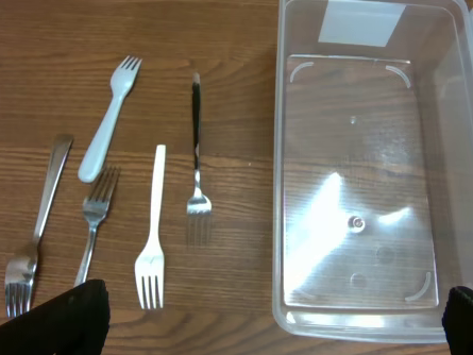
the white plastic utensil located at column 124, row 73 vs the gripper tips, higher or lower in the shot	higher
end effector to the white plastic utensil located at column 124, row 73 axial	335 millimeters
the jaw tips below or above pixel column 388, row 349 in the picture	above
